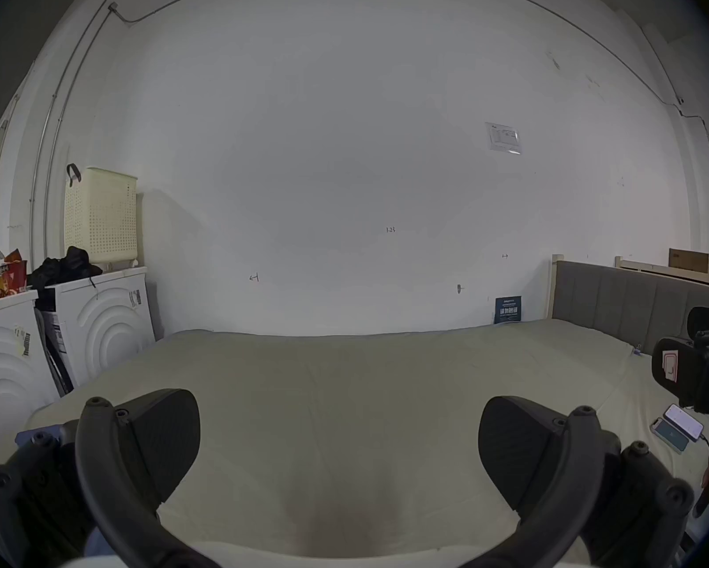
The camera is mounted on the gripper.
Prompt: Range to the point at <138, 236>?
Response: The z-distance from the camera to the point at <138, 236> is 104.0 cm.

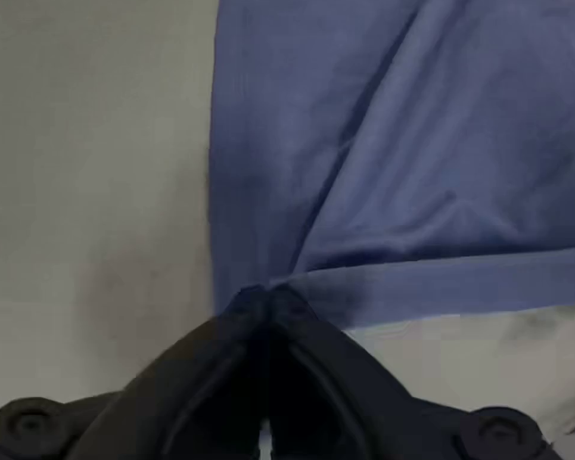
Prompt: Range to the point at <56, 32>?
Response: The z-distance from the camera to the point at <56, 32> is 17.0 cm.

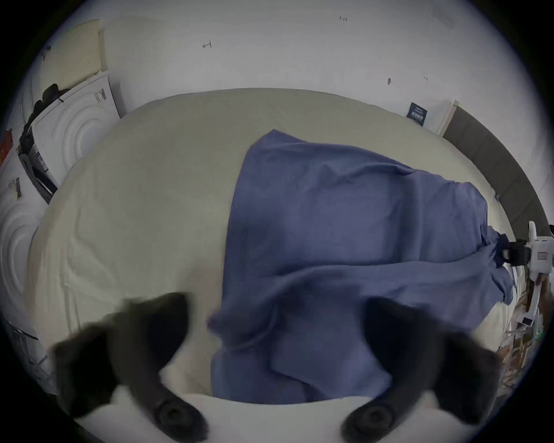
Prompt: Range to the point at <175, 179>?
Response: The z-distance from the camera to the point at <175, 179> is 19.5 cm.

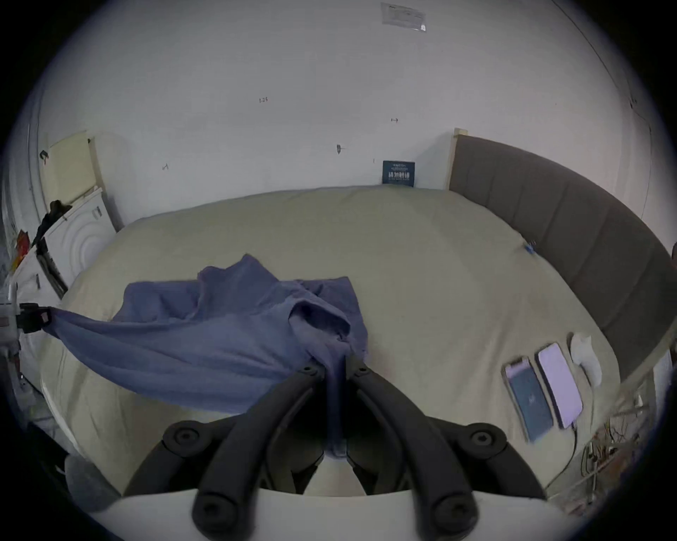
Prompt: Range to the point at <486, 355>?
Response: The z-distance from the camera to the point at <486, 355> is 23.9 cm.

